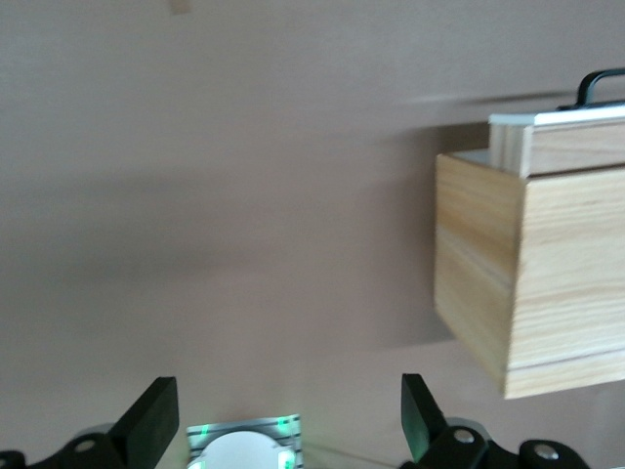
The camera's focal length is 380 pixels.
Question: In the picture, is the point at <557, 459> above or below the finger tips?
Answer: below

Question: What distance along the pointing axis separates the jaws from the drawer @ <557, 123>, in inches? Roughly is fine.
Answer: 8 in

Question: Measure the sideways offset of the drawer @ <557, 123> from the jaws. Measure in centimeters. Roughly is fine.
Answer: 24 cm to the right

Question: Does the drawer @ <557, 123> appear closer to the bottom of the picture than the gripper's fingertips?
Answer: no

